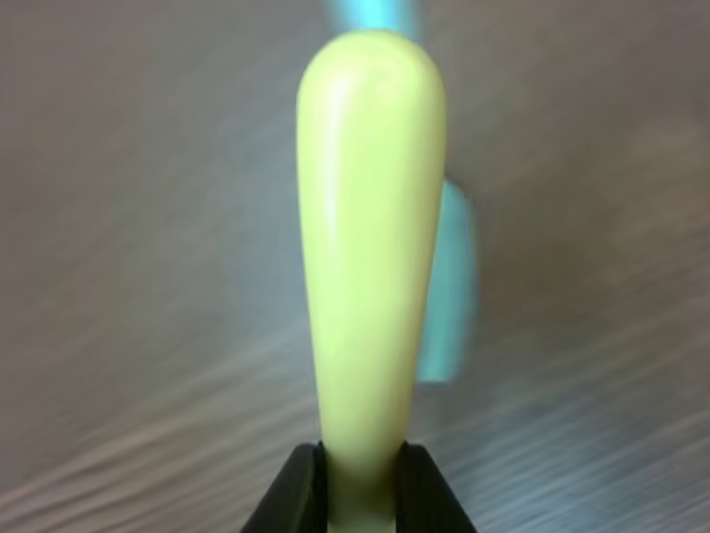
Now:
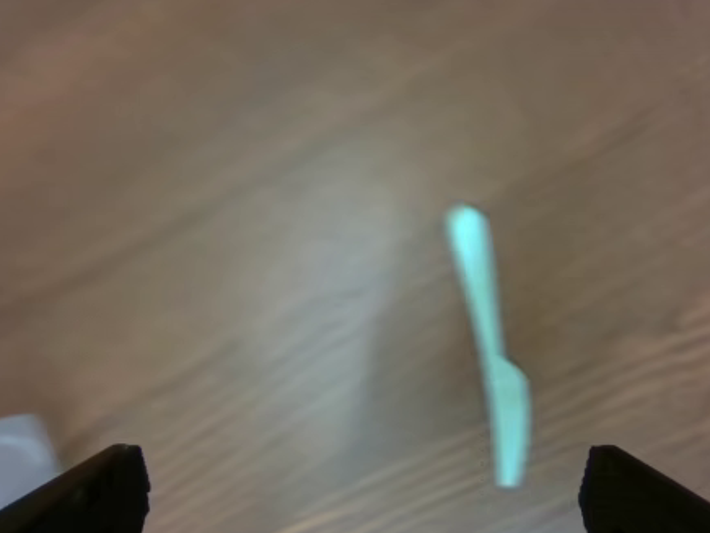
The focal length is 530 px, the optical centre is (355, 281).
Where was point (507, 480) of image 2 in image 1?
[432, 371]
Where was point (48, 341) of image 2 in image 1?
out of view
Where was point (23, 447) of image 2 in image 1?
out of view
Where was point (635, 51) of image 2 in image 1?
out of view
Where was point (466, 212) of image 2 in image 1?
out of view
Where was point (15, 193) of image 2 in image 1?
out of view
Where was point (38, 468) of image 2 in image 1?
out of view
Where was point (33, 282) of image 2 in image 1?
out of view
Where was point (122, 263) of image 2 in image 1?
out of view
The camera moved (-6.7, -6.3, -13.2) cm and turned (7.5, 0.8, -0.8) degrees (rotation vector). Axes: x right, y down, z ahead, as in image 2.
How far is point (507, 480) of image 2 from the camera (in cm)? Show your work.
Match in image 1: (432, 371)
Lens distortion: small
Corrected for the turn = (432, 371) rotated by (-7.5, -0.8, 0.8) degrees = (425, 445)
Disparity in x = 425 - 507 = -82 px
Pixels from centre = 425 - 355 = 70 px
Depth = (focal length · move right - pixels from centre · move ahead) / disparity = (530 · (-6.7) - 70 · (-13.2)) / (-82) = (-3551 - (-924)) / (-82) = -2627 / (-82) = 32.0 cm
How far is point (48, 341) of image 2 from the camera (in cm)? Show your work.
Match in image 1: out of view, so can't triangulate
Estimated depth ≈ 35.5 cm
